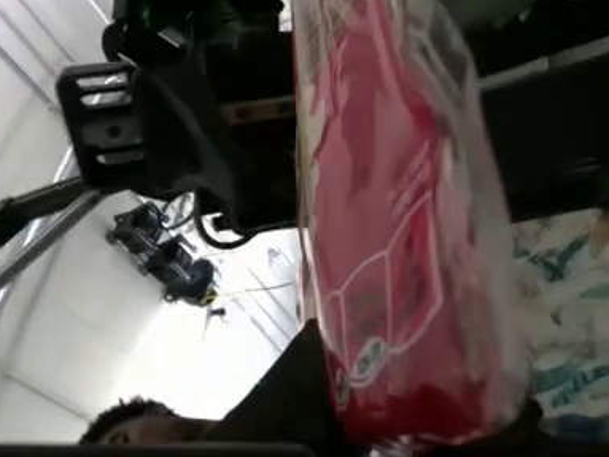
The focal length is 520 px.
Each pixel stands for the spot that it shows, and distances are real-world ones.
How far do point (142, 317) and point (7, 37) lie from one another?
155.7cm

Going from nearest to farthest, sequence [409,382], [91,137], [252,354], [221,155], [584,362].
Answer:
1. [409,382]
2. [221,155]
3. [91,137]
4. [584,362]
5. [252,354]

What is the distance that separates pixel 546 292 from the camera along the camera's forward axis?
2.21 meters

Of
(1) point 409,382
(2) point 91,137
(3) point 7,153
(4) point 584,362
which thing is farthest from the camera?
(3) point 7,153

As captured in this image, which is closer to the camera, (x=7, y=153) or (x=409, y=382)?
(x=409, y=382)

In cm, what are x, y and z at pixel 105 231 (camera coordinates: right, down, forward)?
(-106.8, 1.8, 273.2)

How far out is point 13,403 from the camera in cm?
209.2

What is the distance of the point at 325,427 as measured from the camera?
0.06 meters

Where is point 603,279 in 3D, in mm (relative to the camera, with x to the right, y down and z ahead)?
(1220, 210, 2134)

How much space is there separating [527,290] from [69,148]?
91.03 inches

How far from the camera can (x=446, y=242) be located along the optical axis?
66 millimetres

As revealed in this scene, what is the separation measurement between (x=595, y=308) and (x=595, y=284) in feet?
0.36

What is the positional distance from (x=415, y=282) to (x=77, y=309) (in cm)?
269.2

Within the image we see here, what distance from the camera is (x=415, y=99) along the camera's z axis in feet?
0.25

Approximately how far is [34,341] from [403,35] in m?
2.54

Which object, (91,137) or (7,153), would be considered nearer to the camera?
(91,137)

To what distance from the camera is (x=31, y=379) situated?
2189 millimetres

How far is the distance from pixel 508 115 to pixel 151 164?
3185 mm

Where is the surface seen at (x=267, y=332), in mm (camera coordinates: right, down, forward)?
(-265, 747, 3688)

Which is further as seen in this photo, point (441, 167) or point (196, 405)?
point (196, 405)

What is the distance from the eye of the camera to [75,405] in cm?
236.6

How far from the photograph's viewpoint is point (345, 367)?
0.07m

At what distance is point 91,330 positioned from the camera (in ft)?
8.30
